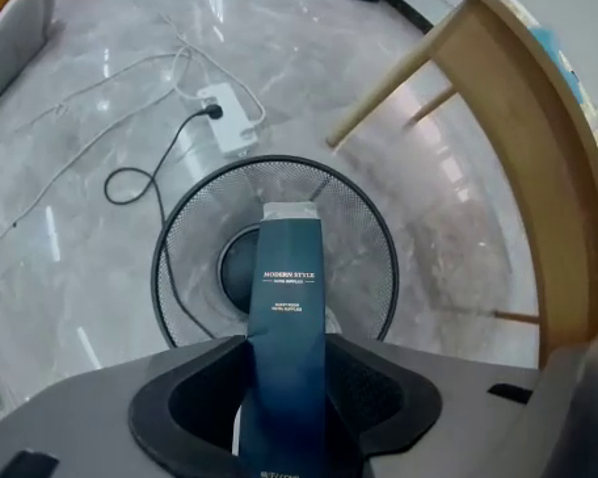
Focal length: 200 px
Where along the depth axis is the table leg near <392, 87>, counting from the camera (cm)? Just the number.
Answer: 30.4
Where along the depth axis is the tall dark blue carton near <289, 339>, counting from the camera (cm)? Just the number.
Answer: 9.7
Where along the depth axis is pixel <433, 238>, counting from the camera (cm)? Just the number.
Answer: 54.6
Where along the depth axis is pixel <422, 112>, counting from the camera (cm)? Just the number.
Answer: 56.9
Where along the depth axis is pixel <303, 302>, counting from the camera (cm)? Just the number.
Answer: 10.3
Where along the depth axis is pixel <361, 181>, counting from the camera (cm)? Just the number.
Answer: 50.7
